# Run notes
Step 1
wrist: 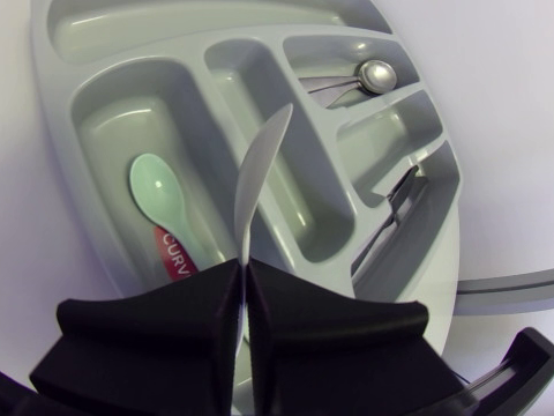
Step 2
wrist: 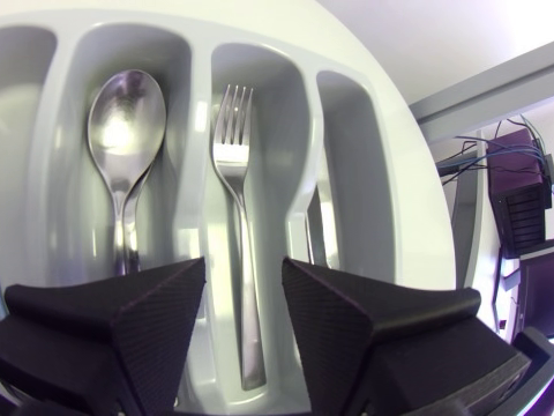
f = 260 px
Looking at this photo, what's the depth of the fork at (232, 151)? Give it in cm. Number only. 16.5
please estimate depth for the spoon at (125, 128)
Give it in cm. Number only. 11.4
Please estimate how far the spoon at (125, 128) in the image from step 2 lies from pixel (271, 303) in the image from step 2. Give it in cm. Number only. 13.1
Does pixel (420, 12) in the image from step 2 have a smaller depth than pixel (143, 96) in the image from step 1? no
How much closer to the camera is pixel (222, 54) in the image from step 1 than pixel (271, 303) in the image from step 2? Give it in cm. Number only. 3.2
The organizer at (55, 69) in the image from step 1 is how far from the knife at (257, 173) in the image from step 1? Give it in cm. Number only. 10.2
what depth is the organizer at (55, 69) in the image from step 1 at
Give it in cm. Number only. 7.1
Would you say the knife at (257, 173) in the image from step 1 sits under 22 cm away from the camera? yes
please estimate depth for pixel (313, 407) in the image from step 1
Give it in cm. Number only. 3.2
